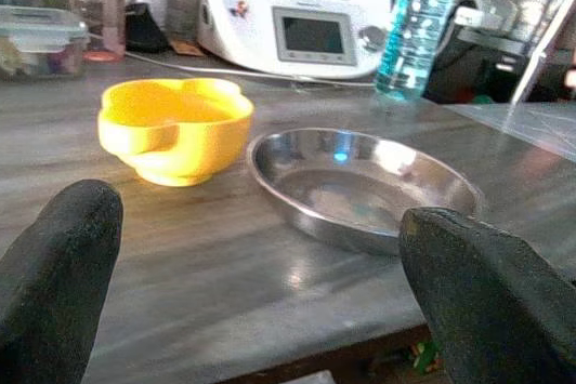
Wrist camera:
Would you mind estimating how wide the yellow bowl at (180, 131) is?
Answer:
10.0 centimeters.
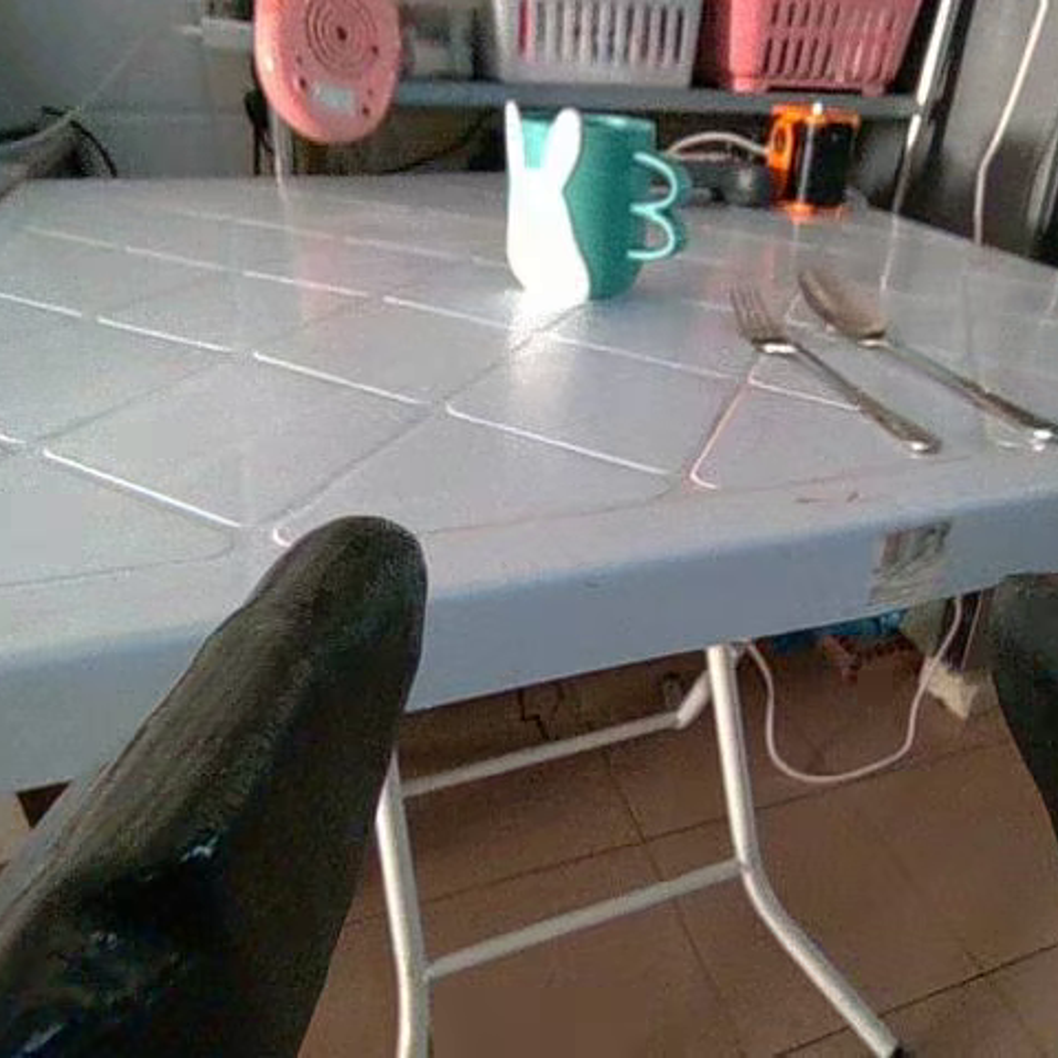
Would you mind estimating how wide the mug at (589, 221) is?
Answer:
9.1 centimeters.
